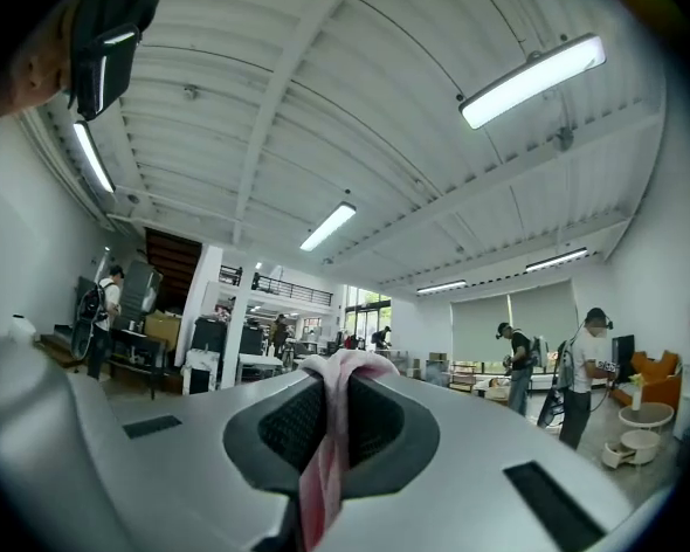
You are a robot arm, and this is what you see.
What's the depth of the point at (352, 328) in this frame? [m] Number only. 6.0
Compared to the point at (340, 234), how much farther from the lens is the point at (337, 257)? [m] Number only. 0.7
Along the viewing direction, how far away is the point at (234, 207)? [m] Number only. 2.2
